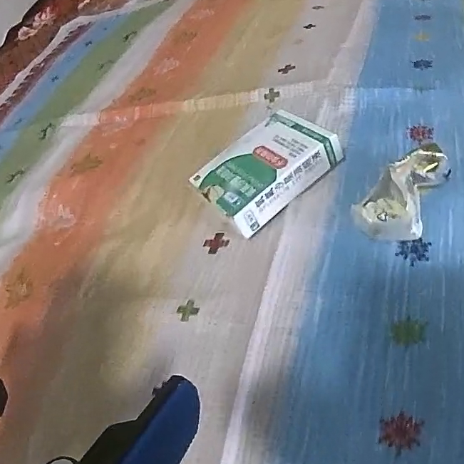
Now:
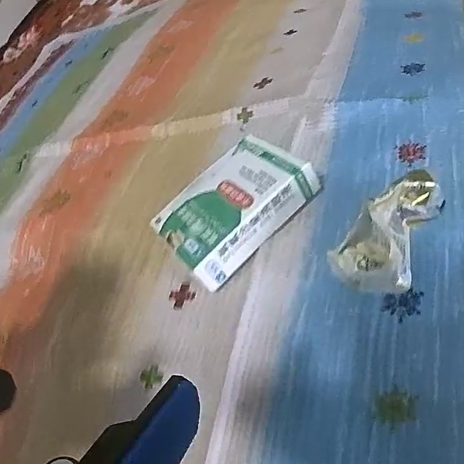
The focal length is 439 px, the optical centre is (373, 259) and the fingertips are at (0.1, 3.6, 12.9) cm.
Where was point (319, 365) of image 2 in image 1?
[343, 296]
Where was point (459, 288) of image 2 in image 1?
[461, 241]
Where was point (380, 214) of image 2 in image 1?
[398, 176]
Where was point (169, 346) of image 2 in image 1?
[205, 284]
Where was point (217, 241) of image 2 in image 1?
[255, 194]
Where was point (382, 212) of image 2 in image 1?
[399, 175]
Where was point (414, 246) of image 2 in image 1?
[424, 206]
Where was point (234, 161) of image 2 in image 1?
[268, 130]
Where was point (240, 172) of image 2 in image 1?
[274, 139]
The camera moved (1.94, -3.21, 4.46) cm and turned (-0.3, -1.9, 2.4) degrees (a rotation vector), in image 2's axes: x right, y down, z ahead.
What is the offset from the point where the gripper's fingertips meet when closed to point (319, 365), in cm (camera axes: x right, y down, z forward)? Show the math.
In image 1: (343, 296)
Lens distortion: small
With the camera's turn undone = (343, 296) rotated by (0.3, 1.9, -2.4) degrees = (359, 295)
Shift in y = 295 - 365 = -70 px
Pixels from centre = 295 - 259 = 36 px
Depth = (focal length × move down - pixels from centre × move ahead) / shift = (439 × (-3.21) - 36 × 4.46) / (-70) = (-1409.19 - 160.56) / (-70) = -1569.75 / (-70) = 22.4 cm
Right of the camera ≈ -2.8 cm
Down from the camera ≈ 5.6 cm
Offset = (right, down, depth) - fingertips = (-2.8, 5.6, 22.4) - (0.1, 3.6, 12.9) = (-2.9, 2.0, 9.5) cm
If I closed now, would that point be between the fingertips? no
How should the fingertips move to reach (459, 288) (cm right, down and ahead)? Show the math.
In image 1: (461, 241)
Lens distortion: small
With the camera's turn undone = (461, 241) rotated by (0.3, 1.9, -2.4) degrees = (475, 235)
Shift in y = 235 - 288 = -53 px
Pixels from centre = 235 - 259 = -24 px
Depth = (focal length × move down - pixels from centre × move ahead) / shift = (439 × (-3.21) - (-24) × 4.46) / (-53) = (-1409.19 - (-107.04)) / (-53) = -1302.15 / (-53) = 24.6 cm
Right of the camera = (x - centre x) × depth / focal length = (459 - 373) × 24.6 / 439 = 4.8 cm
Down from the camera = (y - centre y) × depth / focal length = (288 - 259) × 24.6 / 439 = 1.6 cm
Offset = (right, down, depth) - fingertips = (4.8, 1.6, 24.6) - (0.1, 3.6, 12.9) = (4.7, -2.0, 11.7) cm
If I closed now, would that point be between the fingertips? no
